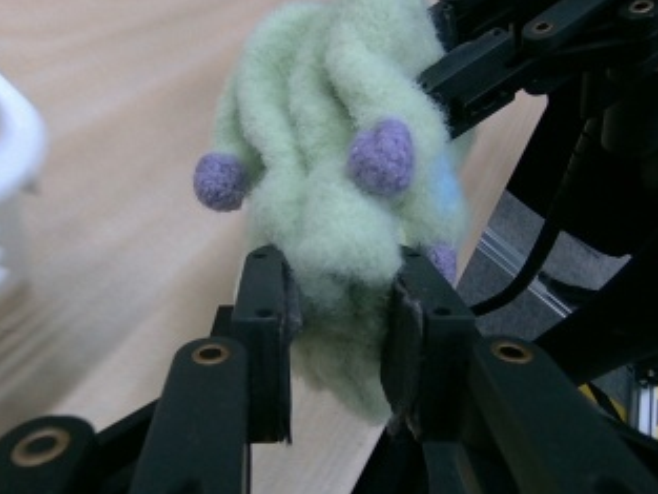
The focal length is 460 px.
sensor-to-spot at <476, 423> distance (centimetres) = 7.1
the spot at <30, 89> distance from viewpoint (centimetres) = 20.6
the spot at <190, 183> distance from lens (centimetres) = 21.8
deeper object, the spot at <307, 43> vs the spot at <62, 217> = spot at <62, 217>
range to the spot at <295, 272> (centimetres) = 9.3
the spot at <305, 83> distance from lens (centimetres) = 12.7
